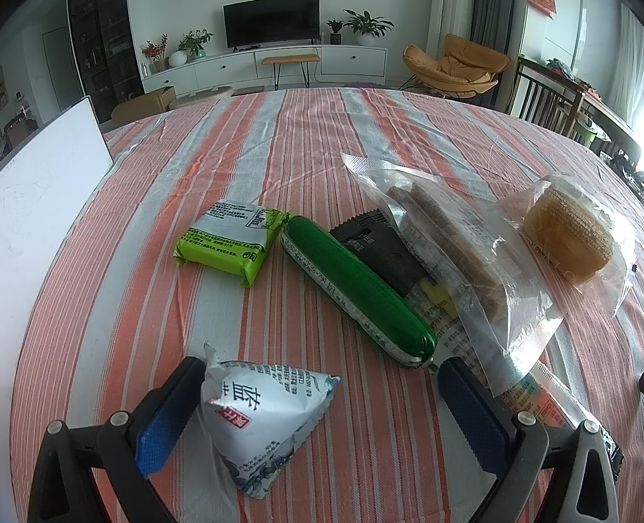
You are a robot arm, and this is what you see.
Of the spot at (201, 263) and the spot at (492, 358), which is a longer way from the camera?
The spot at (201, 263)

Compute the norm of the vector from the spot at (201, 263) to the spot at (109, 255). Measure in inches. Round it.
4 inches

Does the camera see the spot at (321, 57) from a shorter distance than the spot at (109, 255)?
No

the camera and the spot at (120, 383) less than 3.1 inches apart?
No

Which is nearest the camera out of the spot at (433, 141) and the spot at (453, 68)?
The spot at (433, 141)

